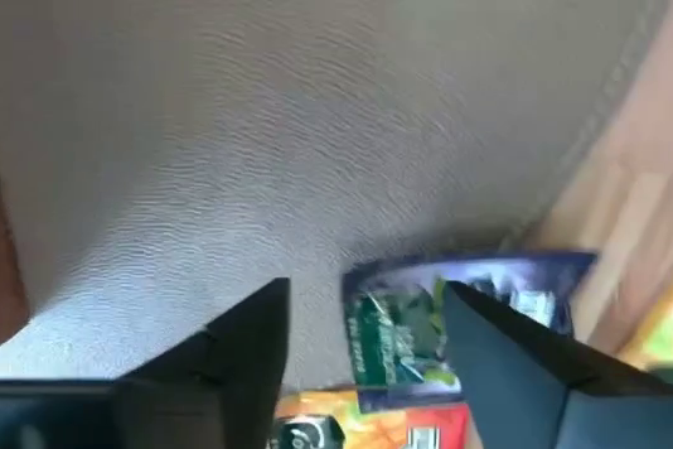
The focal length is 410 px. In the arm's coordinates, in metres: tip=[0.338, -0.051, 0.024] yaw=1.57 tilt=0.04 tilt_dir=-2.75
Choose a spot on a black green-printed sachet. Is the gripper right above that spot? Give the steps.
Black green-printed sachet: at (429, 331)
Spot straight below the gripper: (372, 281)
Gap right in the picture ≈ 0.018 m
Gap up in the picture ≈ -0.017 m
Picture right, in the arm's axes = (cos(yaw), sin(yaw)) = (cos(1.57), sin(1.57)) = (0.001, 1.000)
Picture up, in the arm's axes = (-sin(yaw), cos(yaw)) = (-1.000, 0.001)
Move = gap right × picture right + gap up × picture up = 0.018 × (0.001, 1.000) + (-0.017) × (-1.000, 0.001) = (0.017, 0.018) m
New position = tip + move = (0.338, -0.051) + (0.017, 0.018) = (0.355, -0.033) m
Distance to move = √(0.017² + 0.018²) = 0.025 m
Lined up (within 0.02 m)? 0.025 ≥ 0.02, so no
